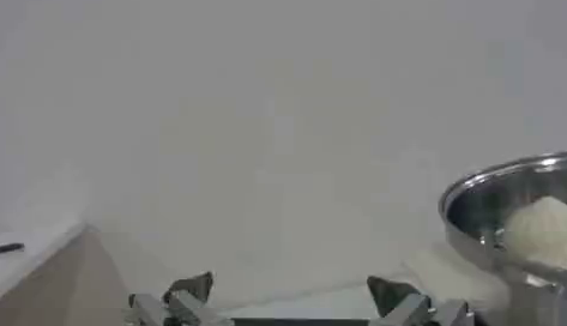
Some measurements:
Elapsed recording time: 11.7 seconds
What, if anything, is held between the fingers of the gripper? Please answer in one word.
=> Nothing
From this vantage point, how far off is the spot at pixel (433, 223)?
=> 65.3 cm.
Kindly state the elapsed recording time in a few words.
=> 11.7 seconds
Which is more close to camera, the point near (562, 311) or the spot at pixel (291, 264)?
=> The point near (562, 311).
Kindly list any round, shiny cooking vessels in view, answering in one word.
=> Pot
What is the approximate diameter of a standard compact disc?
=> A standard compact disc is approximately 12 centimetres in diameter.
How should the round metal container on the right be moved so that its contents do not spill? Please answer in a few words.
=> Keep it level and steady.
